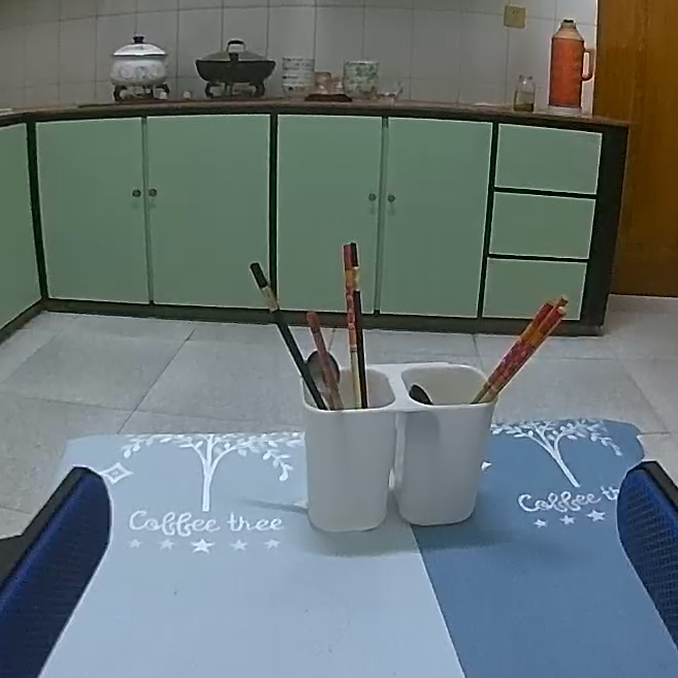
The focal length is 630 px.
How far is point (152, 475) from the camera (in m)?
0.548
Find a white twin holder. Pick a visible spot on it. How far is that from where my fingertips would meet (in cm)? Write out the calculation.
Where the fingertips would meet: at (360, 451), depth: about 13.1 cm
White twin holder: at (434, 444), depth: about 47.6 cm
Forward = object depth - fingertip depth = 47.6 - 13.1 = 34.5 cm
Right of the fingertips: about 5.6 cm
Down from the fingertips: about 8.7 cm
Total distance = sqrt(forward^2 + right^2 + down^2) = sqrt(34.5^2 + 5.6^2 + 8.7^2) = 36.0 cm
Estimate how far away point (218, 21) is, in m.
2.419
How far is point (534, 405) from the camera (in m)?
1.742
